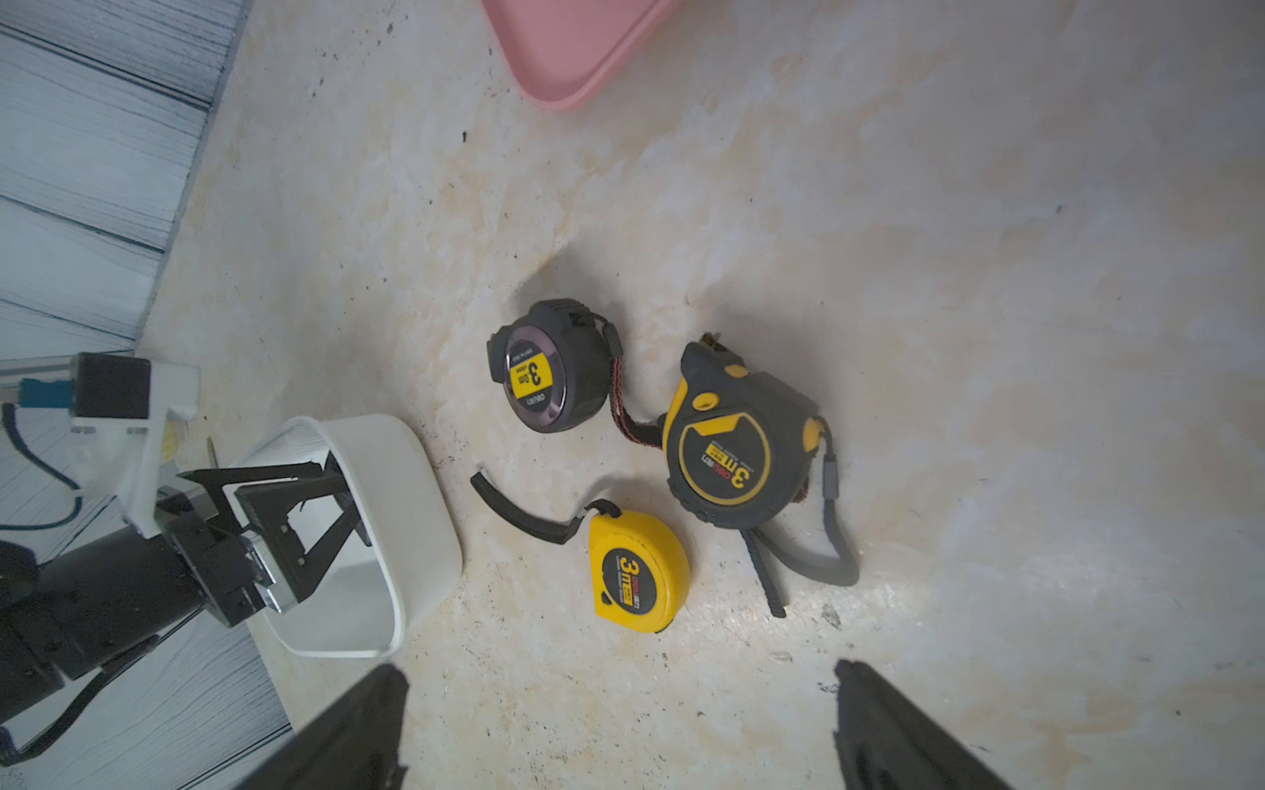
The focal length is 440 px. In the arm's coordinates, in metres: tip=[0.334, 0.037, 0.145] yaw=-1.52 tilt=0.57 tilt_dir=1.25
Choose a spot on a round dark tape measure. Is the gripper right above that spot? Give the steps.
Round dark tape measure: pixel (547, 377)
Going straight down, the gripper lands at: (754, 496)
Offset right in the picture ≈ -0.101 m
Offset up in the picture ≈ 0.036 m
Picture right, in the arm's axes = (cos(yaw), sin(yaw)) = (cos(-1.52), sin(-1.52)) = (0.051, -0.999)
Picture up, in the arm's axes = (-sin(yaw), cos(yaw)) = (0.999, 0.051)
Move = offset right · picture right + offset up · picture up = -0.101 · (0.051, -0.999) + 0.036 · (0.999, 0.051) = (0.031, 0.103) m
Target = tip + move = (0.334, 0.037) + (0.031, 0.103) = (0.365, 0.140) m
Length of the move = √(0.031² + 0.103²) = 0.108 m
Lined up (within 0.02 m)? 0.108 ≥ 0.02, so no
